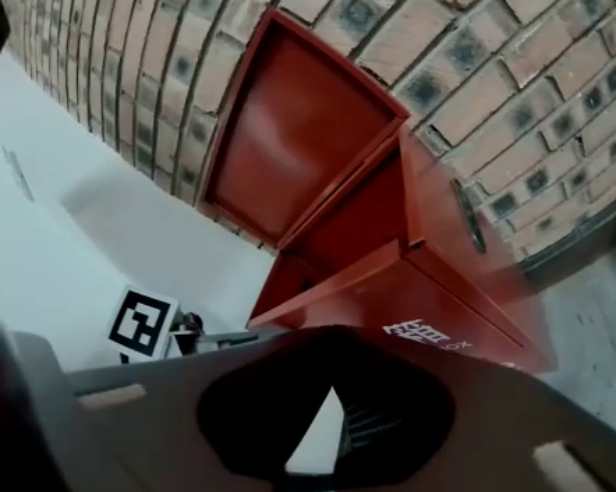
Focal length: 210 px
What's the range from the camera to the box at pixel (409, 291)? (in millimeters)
122 mm
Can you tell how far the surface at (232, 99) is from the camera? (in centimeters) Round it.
23 cm
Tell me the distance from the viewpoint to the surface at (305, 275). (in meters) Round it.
0.45 m
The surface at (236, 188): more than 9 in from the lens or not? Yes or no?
yes
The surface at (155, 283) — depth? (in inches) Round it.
16 in
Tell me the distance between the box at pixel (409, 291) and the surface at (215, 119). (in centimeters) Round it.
36 cm
